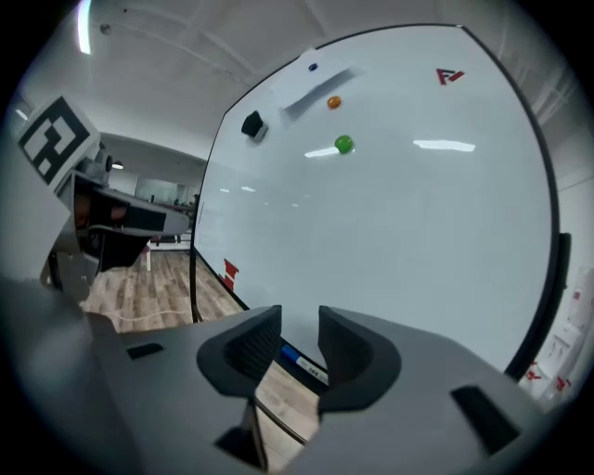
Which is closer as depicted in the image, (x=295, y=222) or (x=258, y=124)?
(x=295, y=222)

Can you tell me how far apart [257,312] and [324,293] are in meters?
0.144

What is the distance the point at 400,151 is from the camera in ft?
0.508

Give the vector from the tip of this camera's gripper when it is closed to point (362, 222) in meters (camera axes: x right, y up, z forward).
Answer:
(0.094, 0.074, 0.080)

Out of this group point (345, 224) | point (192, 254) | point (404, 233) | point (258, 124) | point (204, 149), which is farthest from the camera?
point (204, 149)

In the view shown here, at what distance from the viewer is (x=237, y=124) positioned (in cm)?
49.8

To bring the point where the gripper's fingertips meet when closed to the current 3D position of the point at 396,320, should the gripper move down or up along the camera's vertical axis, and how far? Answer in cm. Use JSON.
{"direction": "down", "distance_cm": 5.6}

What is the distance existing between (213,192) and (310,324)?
2.074ft

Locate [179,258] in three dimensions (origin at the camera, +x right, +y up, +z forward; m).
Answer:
(-2.459, -0.426, 2.338)

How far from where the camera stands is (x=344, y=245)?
0.201m

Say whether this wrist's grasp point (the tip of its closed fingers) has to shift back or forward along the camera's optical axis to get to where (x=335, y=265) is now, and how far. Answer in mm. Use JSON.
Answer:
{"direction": "forward", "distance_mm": 101}

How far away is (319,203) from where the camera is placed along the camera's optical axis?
0.230 m

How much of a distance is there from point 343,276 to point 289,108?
0.428 m

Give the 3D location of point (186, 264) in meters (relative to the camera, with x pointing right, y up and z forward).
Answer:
(-2.106, -0.506, 2.156)

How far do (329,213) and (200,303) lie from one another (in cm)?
187.9

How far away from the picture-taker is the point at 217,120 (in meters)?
2.722

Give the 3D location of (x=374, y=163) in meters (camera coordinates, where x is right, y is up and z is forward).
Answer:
(0.108, 0.108, 0.178)

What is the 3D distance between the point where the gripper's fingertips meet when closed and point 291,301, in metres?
0.162

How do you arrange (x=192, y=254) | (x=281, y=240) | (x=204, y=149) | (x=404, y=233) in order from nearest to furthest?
(x=404, y=233) < (x=281, y=240) < (x=192, y=254) < (x=204, y=149)

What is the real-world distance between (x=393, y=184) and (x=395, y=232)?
6.5 centimetres

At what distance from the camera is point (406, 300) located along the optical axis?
5.66 inches

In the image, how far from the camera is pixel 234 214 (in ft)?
1.347

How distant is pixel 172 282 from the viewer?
1.539 meters

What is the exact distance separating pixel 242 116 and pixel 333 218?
2.091 ft

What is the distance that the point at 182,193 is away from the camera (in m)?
4.029

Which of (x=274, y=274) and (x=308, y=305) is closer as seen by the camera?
(x=308, y=305)

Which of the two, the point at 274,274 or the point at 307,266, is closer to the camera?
the point at 307,266
